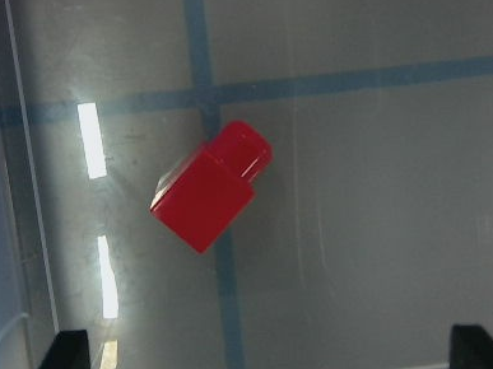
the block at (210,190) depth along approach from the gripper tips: 10 cm
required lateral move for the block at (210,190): Left
